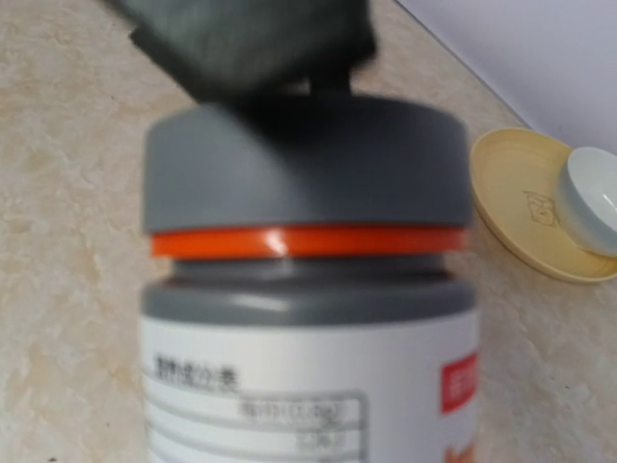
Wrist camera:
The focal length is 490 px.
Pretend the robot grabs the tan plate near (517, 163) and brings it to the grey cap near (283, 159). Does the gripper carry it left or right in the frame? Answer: left
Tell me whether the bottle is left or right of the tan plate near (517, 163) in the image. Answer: left
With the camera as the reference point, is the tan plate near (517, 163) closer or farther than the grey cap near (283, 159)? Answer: farther
